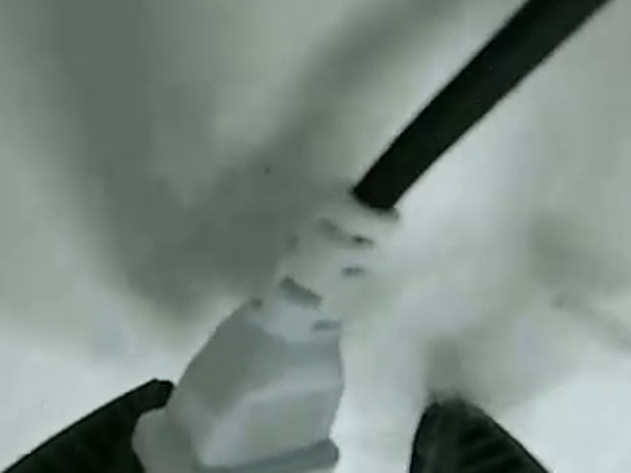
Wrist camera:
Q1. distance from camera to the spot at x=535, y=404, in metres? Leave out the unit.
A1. 0.129

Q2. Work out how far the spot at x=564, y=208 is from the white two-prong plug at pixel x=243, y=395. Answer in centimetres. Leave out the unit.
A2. 4.4

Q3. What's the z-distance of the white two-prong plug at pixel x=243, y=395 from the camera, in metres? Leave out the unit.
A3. 0.100

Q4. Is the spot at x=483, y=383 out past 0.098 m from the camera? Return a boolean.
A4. True

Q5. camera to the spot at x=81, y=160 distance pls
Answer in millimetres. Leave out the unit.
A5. 111

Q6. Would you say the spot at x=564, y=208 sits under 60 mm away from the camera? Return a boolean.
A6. False

